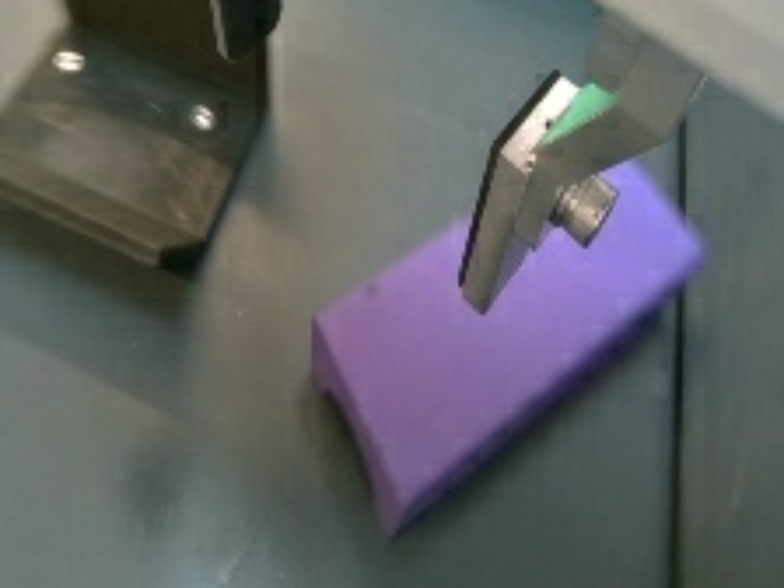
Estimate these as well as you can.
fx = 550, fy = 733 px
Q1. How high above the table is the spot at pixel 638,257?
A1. Approximately 3.6 centimetres.

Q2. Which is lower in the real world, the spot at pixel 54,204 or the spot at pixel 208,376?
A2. The spot at pixel 208,376.

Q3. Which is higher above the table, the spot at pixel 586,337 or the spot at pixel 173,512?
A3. The spot at pixel 586,337.

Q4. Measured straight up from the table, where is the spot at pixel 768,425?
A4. Approximately 2.9 centimetres.

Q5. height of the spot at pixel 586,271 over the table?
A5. Approximately 3.5 centimetres.

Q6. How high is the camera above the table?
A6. Approximately 20.8 centimetres.

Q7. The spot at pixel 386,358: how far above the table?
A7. Approximately 3.5 centimetres.

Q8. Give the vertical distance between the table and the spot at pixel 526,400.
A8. Approximately 3.4 centimetres.

